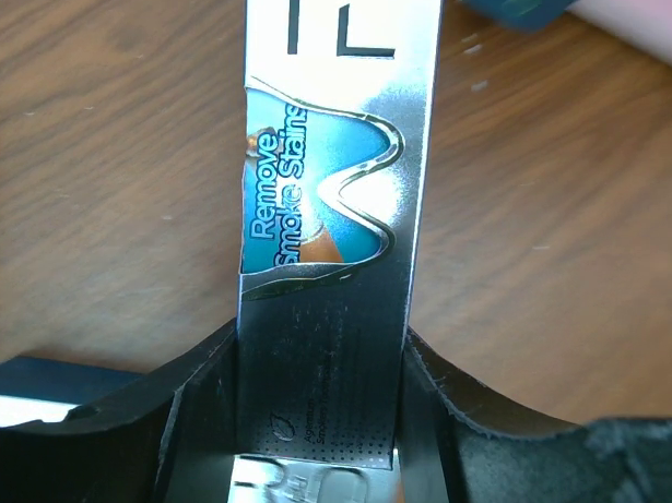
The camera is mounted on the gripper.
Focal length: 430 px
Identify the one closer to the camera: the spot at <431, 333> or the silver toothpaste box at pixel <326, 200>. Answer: the silver toothpaste box at pixel <326, 200>
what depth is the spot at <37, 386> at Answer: 6.9 inches
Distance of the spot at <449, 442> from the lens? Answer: 2.6 inches
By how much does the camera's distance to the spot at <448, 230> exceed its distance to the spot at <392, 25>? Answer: 5.2 inches
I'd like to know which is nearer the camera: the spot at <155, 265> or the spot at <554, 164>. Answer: the spot at <155, 265>
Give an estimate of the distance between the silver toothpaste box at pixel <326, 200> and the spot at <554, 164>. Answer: 7.5 inches
